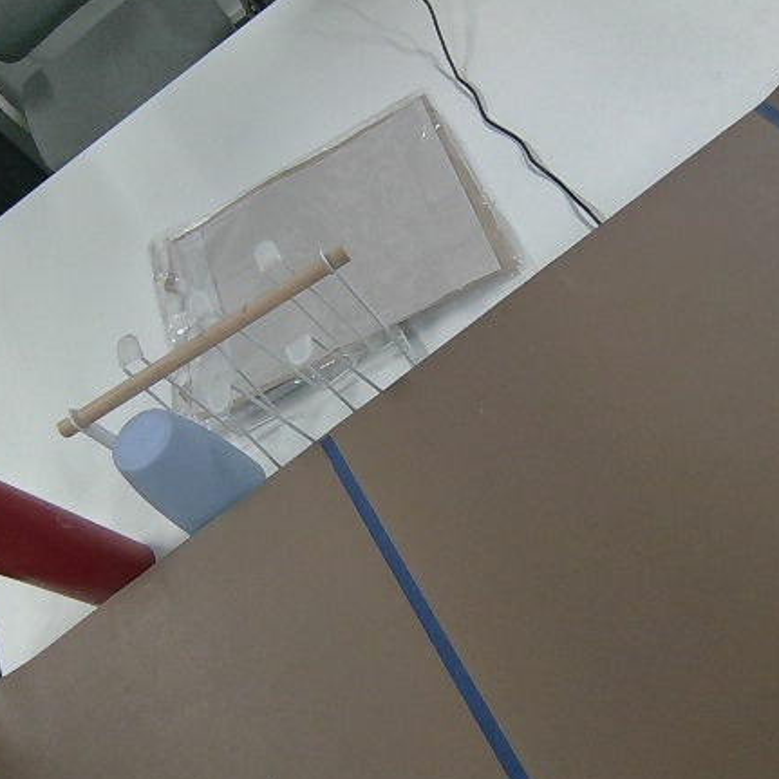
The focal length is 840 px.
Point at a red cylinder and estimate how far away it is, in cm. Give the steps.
Pixel: (17, 534)
Opposite edges: (1, 576), (29, 494)
Size in pixels = sqrt((29 - 1)^2 + (576 - 494)^2) = 87 px
True size: about 6.2 cm
Depth = focal length * true size / size in pixels = 840 * 6.2 / 87 = 59.9 cm
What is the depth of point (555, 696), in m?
0.486
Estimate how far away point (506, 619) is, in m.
0.515
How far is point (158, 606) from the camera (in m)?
0.609
